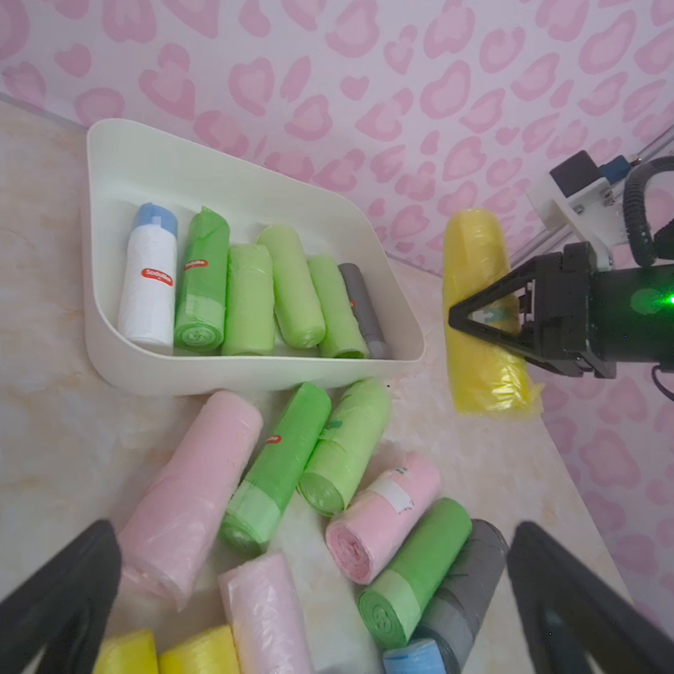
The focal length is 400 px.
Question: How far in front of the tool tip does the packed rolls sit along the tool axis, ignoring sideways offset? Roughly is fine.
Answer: ~12 inches.

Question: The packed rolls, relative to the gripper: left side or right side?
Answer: Left.

